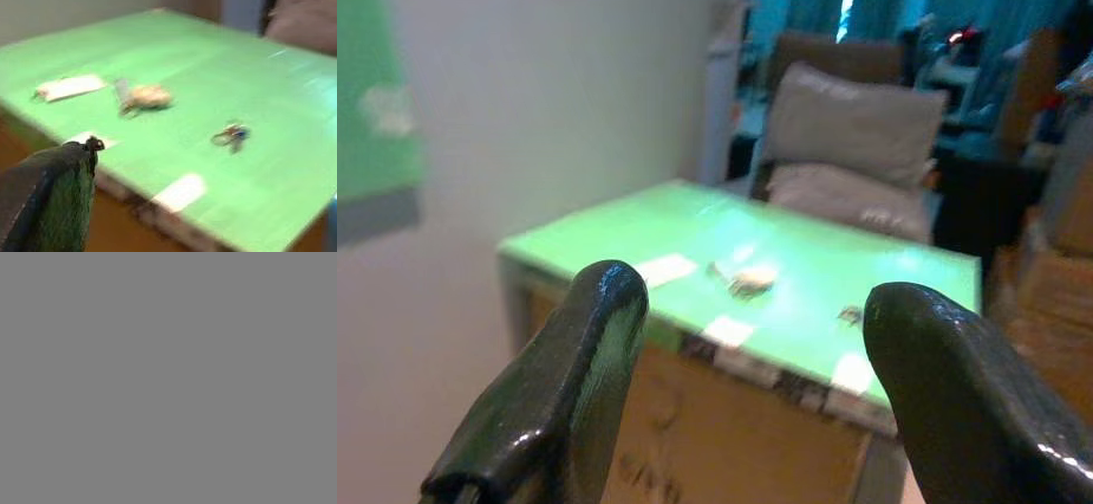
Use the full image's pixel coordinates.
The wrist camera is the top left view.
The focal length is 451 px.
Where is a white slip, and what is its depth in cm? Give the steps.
Location: (70, 88)
Edge pixels: (36, 95), (101, 79)
Apparent size = sqrt((101 - 36)**2 + (95 - 79)**2) = 67 px
Real size ~ 9.5 cm
Distance = focal length * real size / apparent size = 451 * 9.5 / 67 = 63.9 cm
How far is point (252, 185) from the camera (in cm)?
45.8
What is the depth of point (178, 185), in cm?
45.8
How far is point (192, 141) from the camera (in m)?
0.53
